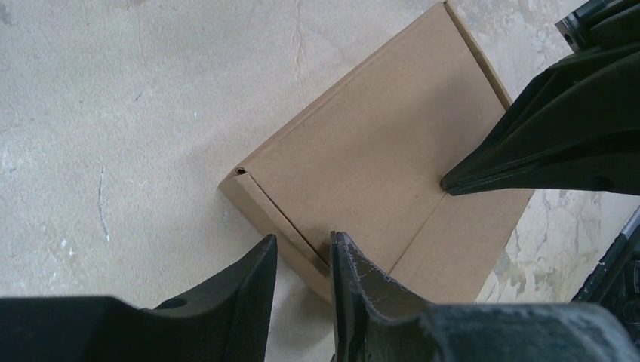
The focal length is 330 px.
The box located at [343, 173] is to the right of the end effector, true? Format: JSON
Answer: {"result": true}
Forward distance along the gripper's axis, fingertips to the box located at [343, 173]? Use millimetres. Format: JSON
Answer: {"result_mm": 31}
